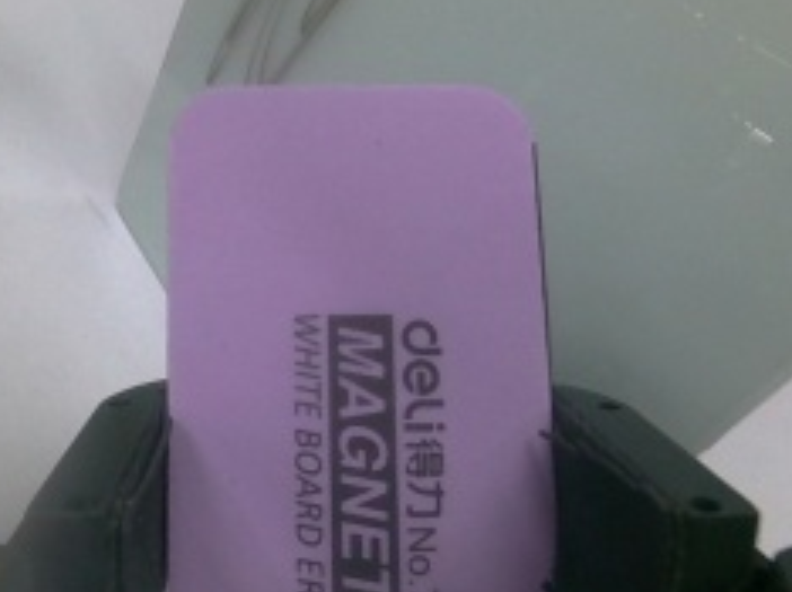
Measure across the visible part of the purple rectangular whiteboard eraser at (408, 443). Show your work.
Real size ≈ 4.1 cm
Edges: (174, 443), (543, 443)
Apparent size = 543 − 174 = 369 px
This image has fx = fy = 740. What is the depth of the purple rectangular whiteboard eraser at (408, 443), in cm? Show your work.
Distance = focal length × real size / apparent size = 740 × 4.1 / 369 = 8.2 cm
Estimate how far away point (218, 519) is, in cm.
8.2
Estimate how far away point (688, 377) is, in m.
0.136
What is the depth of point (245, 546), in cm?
8.1
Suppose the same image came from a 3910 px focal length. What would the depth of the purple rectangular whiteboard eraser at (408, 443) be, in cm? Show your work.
Distance = focal length × real size / apparent size = 3910 × 4.1 / 369 = 43.4 cm
